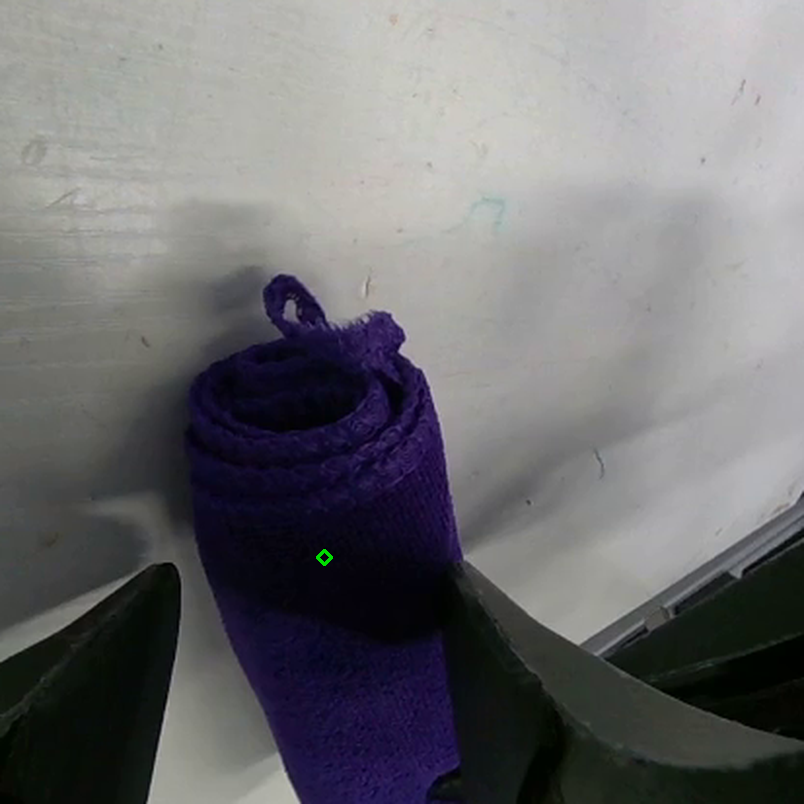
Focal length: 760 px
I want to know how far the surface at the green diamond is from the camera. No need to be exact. 121 mm
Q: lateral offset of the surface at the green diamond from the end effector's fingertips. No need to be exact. right 3 mm
